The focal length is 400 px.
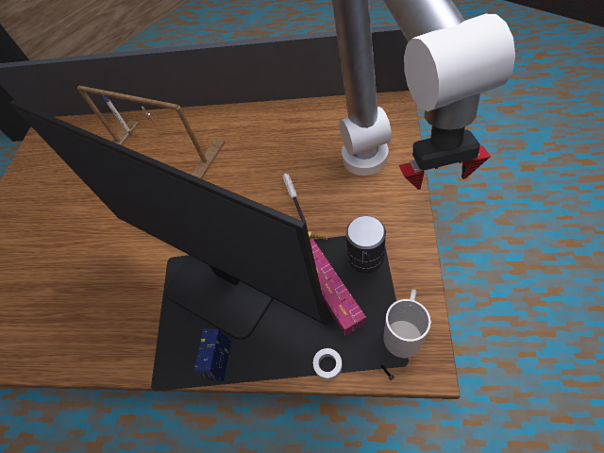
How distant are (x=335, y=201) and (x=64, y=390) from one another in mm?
1379

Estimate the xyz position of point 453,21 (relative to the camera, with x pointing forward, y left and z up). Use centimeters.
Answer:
(45.2, -17.1, 23.1)

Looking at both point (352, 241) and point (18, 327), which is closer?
point (352, 241)

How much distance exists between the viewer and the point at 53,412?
60.01 inches

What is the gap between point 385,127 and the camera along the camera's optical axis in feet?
2.85

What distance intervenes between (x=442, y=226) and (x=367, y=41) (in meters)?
1.15

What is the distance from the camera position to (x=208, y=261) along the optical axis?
74.7cm

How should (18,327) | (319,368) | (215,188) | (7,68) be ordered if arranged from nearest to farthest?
(215,188) < (319,368) < (18,327) < (7,68)

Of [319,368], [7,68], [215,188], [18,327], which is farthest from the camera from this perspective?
[7,68]

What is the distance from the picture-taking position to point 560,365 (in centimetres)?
138.1

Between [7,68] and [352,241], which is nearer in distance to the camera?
[352,241]

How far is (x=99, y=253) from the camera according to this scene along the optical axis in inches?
36.98

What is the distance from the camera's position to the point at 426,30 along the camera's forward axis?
1.519 feet

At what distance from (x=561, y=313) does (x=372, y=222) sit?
1135 mm

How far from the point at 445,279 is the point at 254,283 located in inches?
44.13

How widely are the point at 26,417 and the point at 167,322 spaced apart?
1.17 meters

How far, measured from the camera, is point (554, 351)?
4.617ft

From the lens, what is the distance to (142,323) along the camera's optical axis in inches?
32.69

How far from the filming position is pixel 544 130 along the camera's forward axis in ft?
6.33

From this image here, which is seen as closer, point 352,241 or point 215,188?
point 215,188

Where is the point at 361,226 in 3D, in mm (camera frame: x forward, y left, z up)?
(754, -113, -1)

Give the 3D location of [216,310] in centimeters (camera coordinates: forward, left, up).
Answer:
(81.2, 17.3, -16.9)

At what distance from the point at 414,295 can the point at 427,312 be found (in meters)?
0.04
